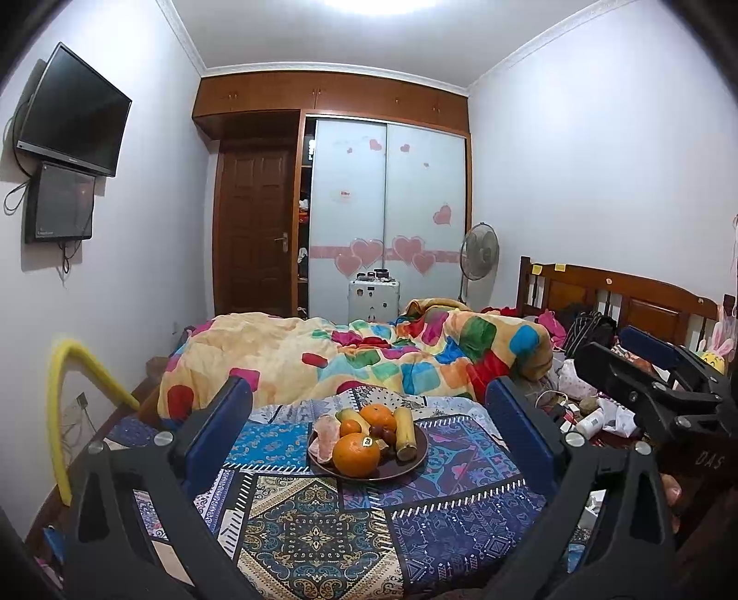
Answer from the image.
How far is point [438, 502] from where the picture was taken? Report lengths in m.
Point [438, 502] sits about 0.299 m away.
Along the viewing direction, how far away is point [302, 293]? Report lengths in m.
Approximately 2.304 m.
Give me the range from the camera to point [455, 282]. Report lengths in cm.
Point [455, 282] sits about 247.3 cm away.
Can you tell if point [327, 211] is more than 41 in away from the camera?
Yes
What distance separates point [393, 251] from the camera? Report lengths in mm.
Its depth is about 2341 mm.
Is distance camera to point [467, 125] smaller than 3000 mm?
Yes
